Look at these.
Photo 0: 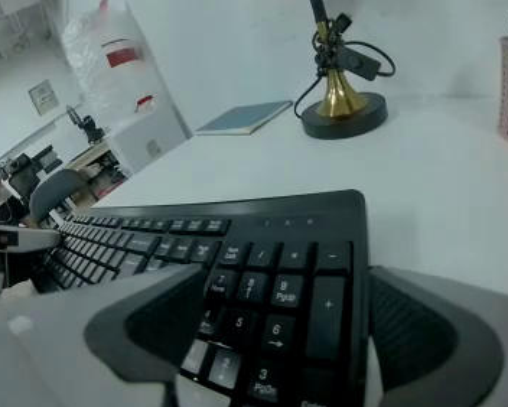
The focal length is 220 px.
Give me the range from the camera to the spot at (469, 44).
Around 15.9 cm
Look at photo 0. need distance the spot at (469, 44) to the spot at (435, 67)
Around 6.3 cm
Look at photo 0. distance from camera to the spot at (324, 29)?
Around 21.7 cm
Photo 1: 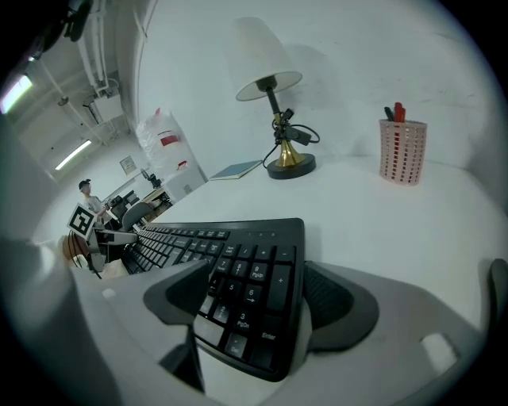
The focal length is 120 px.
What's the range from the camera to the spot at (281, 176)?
Around 28.8 cm
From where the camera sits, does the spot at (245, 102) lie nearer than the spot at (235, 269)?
No
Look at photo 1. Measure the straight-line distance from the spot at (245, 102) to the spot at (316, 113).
Around 25.5 cm
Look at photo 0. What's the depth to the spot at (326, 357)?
Around 8.7 cm
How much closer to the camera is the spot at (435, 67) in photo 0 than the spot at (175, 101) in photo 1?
36.2 cm
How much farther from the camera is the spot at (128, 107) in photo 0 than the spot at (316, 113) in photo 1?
55.9 cm
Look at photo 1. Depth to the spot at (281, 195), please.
Around 23.2 cm
